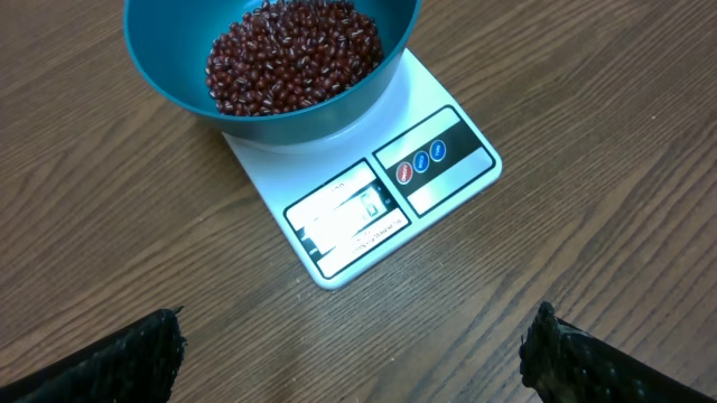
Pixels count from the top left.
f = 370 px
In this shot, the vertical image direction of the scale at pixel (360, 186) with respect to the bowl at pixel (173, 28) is down.
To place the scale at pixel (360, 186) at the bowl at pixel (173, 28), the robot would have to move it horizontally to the left in the image.
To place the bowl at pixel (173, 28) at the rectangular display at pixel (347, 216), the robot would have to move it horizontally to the right in the image.
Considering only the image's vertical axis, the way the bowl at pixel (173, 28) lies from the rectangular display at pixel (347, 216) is up.
